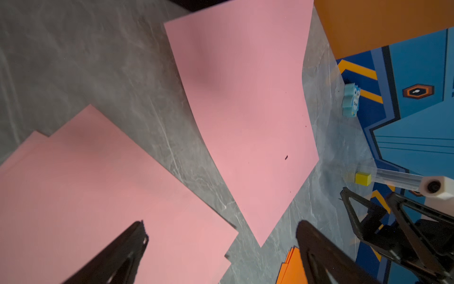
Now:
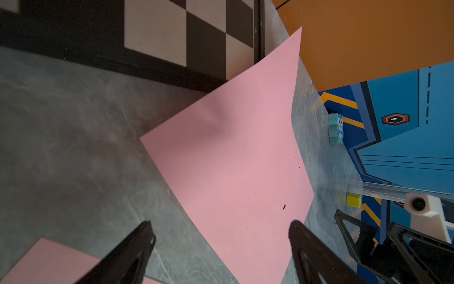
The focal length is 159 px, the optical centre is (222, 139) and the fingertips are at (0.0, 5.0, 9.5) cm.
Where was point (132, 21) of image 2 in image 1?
out of view
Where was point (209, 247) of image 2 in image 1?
[214, 164]
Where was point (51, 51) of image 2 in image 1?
out of view
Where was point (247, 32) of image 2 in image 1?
out of view
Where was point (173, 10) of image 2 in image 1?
out of view
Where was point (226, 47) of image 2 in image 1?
out of view
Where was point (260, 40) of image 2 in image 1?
out of view
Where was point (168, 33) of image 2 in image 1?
out of view
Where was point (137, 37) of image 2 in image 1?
out of view
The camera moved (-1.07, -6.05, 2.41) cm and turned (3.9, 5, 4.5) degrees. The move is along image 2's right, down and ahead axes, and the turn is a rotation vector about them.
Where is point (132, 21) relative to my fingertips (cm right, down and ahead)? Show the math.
In image 1: out of view, so can't triangulate
Estimated depth: about 8.6 cm
Right of the camera: about -4.8 cm
Down from the camera: about -6.0 cm
Offset = (right, down, depth) - fingertips = (-4.8, -6.0, 8.6) - (0.0, 5.0, 9.5) = (-4.8, -11.0, -0.9) cm
Is that point where the fingertips would close? no
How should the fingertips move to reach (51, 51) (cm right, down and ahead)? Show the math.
In image 1: out of view, so can't triangulate
Estimated depth: about 8.6 cm
Right of the camera: about -9.2 cm
Down from the camera: about -4.5 cm
Offset = (right, down, depth) - fingertips = (-9.2, -4.5, 8.6) - (0.0, 5.0, 9.5) = (-9.2, -9.5, -0.9) cm
Is that point where the fingertips would close? no
